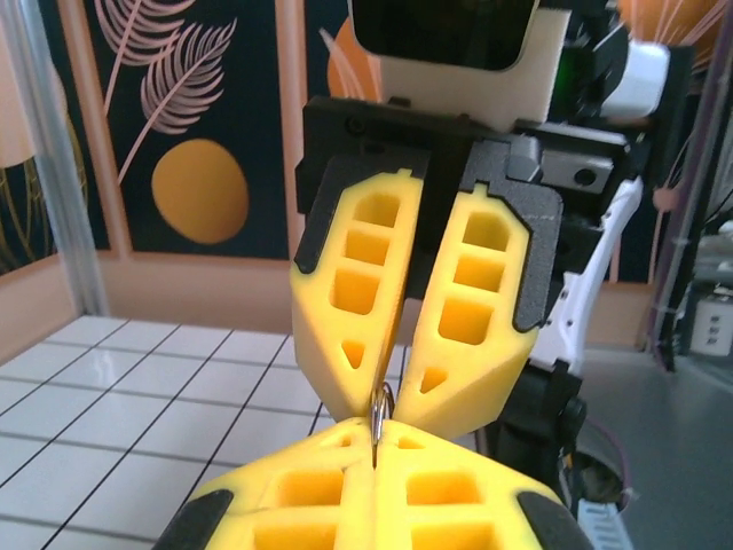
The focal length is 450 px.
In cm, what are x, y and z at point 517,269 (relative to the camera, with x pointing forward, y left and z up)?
(10.6, -3.6, 0.2)

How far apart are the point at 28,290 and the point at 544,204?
902 mm

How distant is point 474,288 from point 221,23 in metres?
0.723

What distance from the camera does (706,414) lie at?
595 mm

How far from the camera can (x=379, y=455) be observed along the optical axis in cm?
7.4

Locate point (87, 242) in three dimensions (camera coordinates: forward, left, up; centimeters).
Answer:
(83.8, 51.6, 6.6)

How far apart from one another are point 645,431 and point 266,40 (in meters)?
0.749

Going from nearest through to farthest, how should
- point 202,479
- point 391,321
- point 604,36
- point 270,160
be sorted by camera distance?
point 391,321
point 604,36
point 202,479
point 270,160

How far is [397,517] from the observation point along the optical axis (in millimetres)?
59

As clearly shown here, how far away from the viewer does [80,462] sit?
50.3cm

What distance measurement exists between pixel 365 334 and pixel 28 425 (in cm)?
64.4

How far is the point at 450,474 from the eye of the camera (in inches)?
2.82

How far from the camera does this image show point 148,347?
731 millimetres

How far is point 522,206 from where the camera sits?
0.113 m

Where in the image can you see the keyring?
(381, 407)

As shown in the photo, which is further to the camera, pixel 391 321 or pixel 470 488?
pixel 391 321

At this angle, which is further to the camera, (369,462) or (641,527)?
(641,527)

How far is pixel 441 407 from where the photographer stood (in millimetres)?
93
